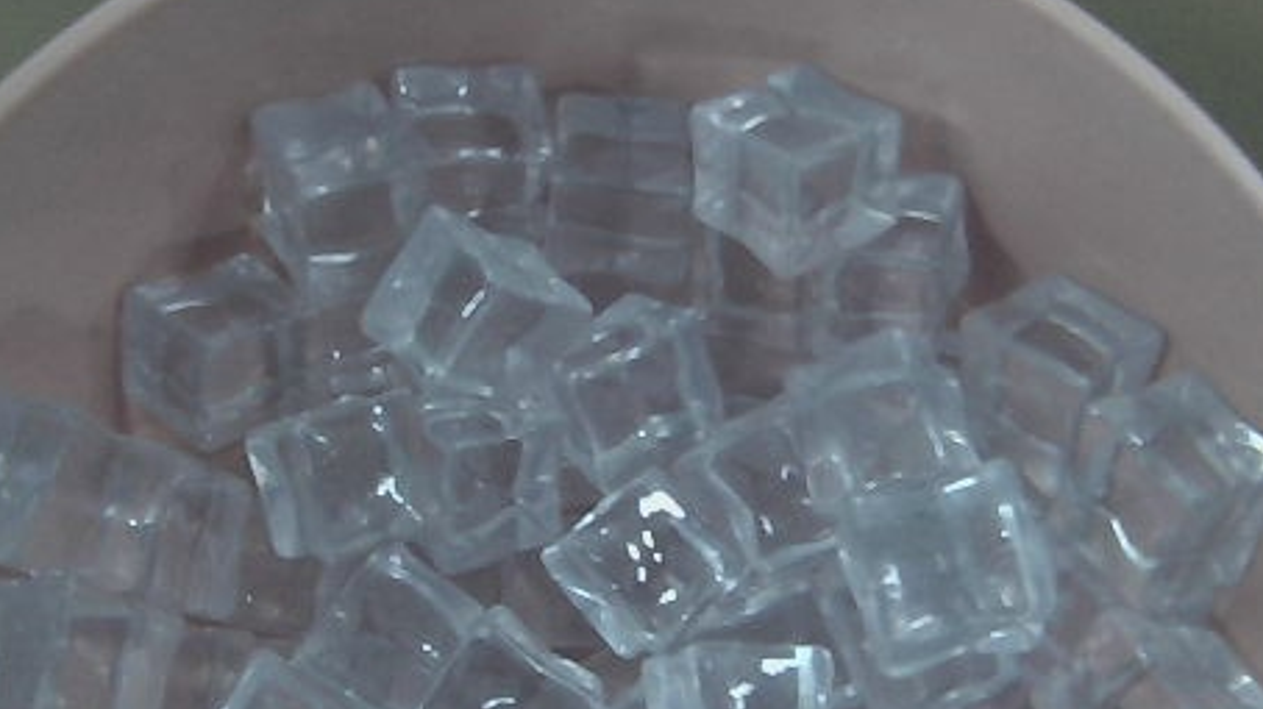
For the ice @ column 797, row 154, the width is 2.8cm.
From where the picture was taken, the ice @ column 797, row 154 is about 17.9cm away.
